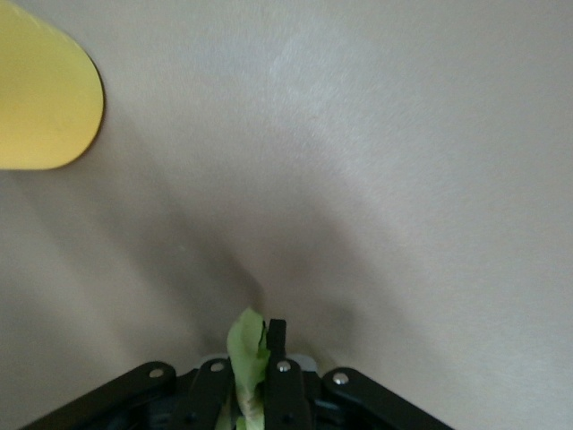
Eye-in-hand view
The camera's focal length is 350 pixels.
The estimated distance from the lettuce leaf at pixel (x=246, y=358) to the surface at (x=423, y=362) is 97mm.
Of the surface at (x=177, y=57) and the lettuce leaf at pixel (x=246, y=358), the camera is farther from the surface at (x=177, y=57).
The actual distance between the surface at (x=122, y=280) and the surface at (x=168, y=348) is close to 41mm.
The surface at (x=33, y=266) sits 169mm from the camera.
